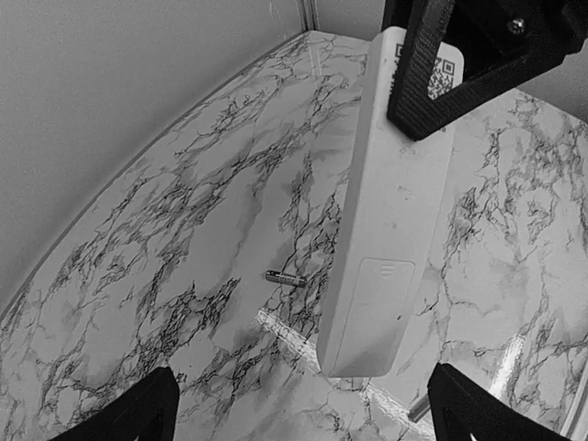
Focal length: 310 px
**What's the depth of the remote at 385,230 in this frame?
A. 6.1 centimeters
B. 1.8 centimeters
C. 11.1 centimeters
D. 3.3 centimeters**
C.

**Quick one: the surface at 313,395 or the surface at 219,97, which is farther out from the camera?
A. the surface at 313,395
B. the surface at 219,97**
B.

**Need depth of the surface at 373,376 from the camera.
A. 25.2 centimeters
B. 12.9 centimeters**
B.

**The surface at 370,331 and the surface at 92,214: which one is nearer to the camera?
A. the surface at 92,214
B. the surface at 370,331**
B.

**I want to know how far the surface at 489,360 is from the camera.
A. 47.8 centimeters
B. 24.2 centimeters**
B.

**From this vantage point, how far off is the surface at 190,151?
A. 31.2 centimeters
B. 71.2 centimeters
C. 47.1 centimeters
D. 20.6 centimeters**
C.

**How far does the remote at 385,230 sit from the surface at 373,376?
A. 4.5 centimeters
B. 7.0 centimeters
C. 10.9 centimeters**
B.

